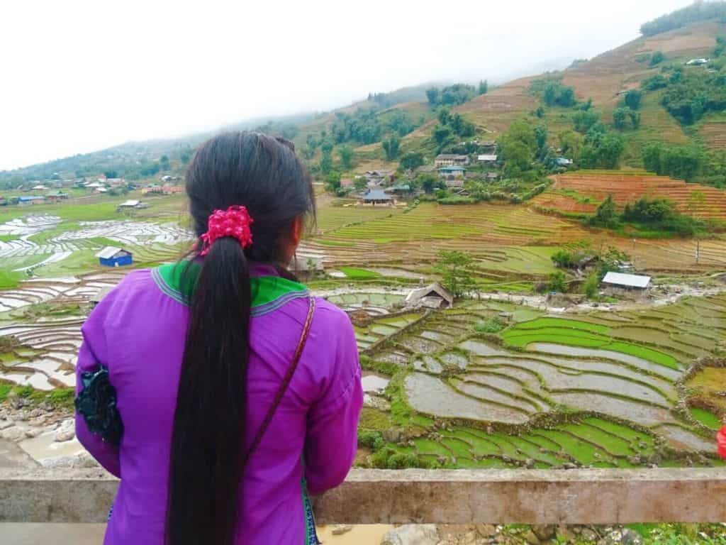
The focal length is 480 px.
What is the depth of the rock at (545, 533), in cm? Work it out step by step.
Opposite edges: (532, 531), (556, 531)
True size ≈ 39.3 cm
Size in pixels = 556 − 532 = 24 px
Distance from the camera = focal length × true size / size in pixels = 480 × 39.3 / 24 = 786.0 cm
